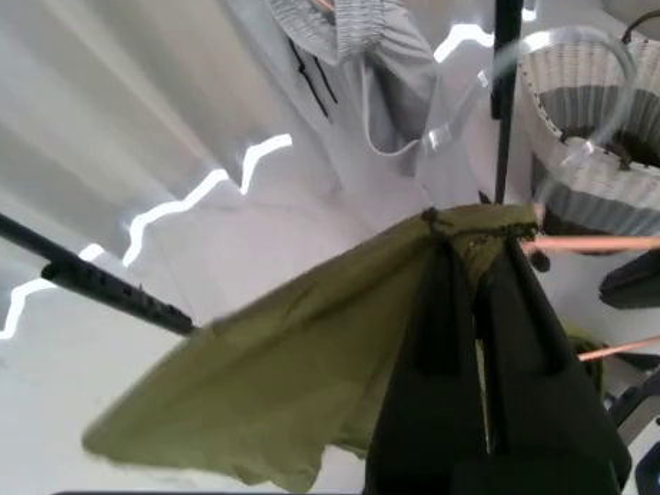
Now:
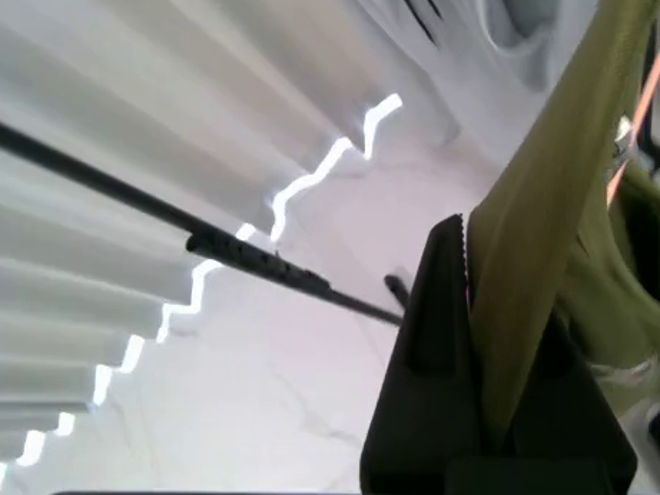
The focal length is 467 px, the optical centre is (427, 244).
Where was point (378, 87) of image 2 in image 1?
[264, 127]
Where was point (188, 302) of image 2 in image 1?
[0, 327]
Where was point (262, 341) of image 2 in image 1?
[95, 374]
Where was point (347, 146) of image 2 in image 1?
[222, 178]
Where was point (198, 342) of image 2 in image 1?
[8, 373]
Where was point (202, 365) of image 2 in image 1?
[9, 401]
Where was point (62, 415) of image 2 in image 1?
out of view
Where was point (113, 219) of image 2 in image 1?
out of view
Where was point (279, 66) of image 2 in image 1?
[162, 91]
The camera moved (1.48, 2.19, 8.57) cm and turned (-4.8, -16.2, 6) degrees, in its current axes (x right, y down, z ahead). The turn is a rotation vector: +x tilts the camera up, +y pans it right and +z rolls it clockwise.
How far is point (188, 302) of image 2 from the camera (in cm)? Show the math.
In image 1: (0, 327)
Lens distortion: too large to triangulate
Estimated depth ≈ 156.4 cm
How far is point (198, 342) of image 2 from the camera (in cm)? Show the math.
In image 1: (8, 373)
Lens distortion: too large to triangulate
Estimated depth ≈ 150.6 cm
